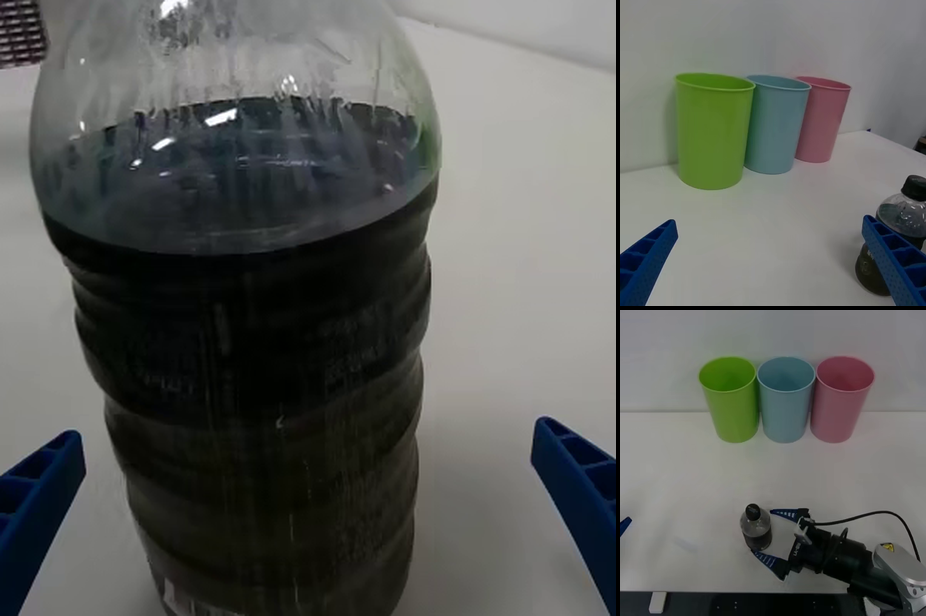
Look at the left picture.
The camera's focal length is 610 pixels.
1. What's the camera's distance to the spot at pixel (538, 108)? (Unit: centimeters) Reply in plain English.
Maybe 48.0 cm.
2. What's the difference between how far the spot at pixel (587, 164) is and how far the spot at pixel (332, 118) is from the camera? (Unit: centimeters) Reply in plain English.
Around 30.5 cm, I think.
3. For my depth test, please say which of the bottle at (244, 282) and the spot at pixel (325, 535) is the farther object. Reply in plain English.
The spot at pixel (325, 535) is more distant.
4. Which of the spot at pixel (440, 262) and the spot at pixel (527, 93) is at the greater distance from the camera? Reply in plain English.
I think the spot at pixel (527, 93).
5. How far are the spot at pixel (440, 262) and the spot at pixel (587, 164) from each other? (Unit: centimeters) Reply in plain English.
The distance is about 16.2 cm.
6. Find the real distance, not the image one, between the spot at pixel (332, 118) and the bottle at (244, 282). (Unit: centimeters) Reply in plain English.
That's roughly 2.5 cm.
